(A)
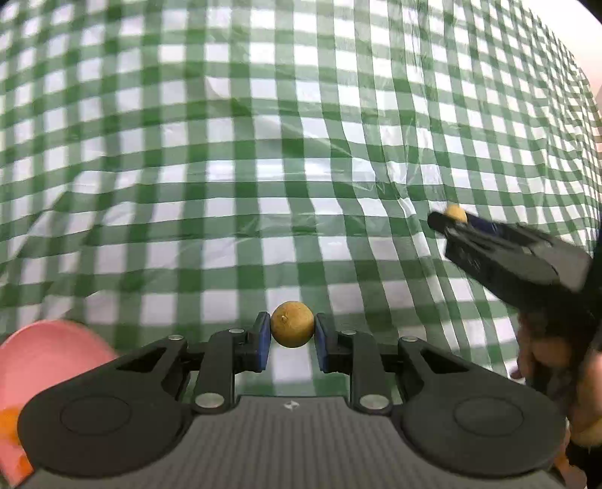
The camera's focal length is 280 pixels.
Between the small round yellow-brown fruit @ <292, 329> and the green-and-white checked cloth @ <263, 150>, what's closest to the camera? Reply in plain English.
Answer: Pretty sure it's the small round yellow-brown fruit.
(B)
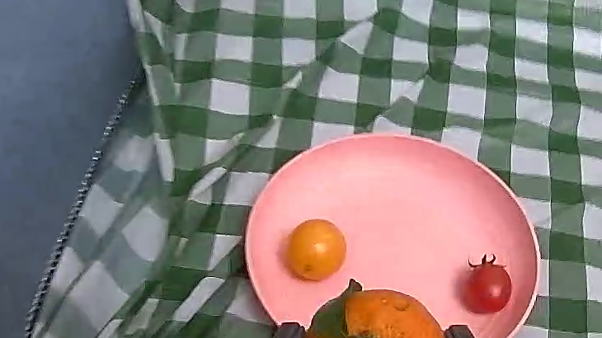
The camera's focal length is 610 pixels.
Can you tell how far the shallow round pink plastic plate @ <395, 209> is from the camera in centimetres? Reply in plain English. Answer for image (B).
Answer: That's 44.8 cm.
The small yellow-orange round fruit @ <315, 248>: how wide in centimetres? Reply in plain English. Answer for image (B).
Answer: Just about 4.0 cm.
